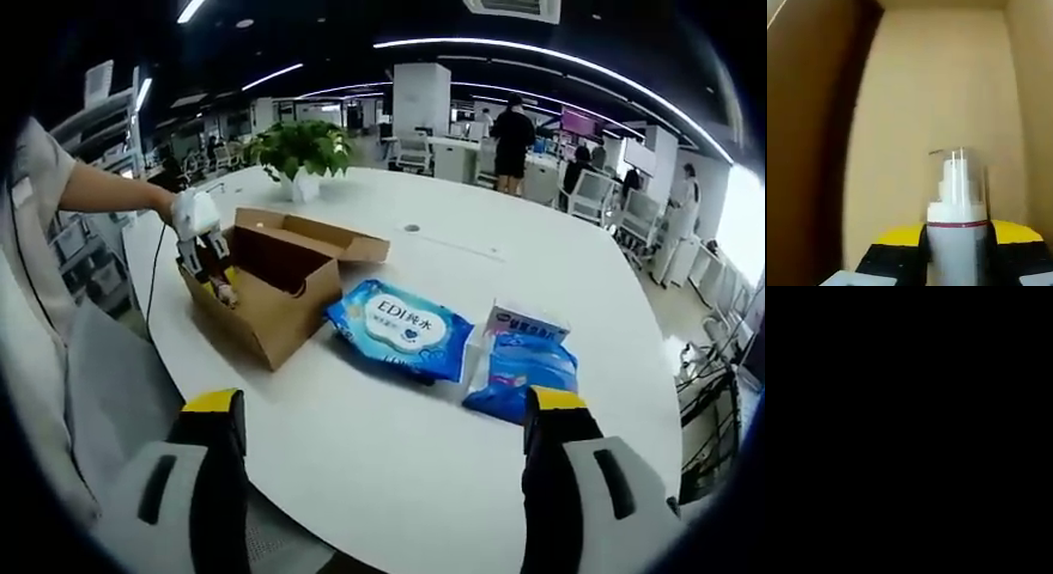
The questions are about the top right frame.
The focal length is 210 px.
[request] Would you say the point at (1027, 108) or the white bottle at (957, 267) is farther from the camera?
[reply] point at (1027, 108)
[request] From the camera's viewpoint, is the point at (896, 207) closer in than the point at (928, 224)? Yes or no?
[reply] No.
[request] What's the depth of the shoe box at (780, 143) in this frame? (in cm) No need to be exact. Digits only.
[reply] 11
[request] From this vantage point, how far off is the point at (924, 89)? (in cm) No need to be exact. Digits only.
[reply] 16
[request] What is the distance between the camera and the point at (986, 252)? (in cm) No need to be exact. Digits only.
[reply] 9
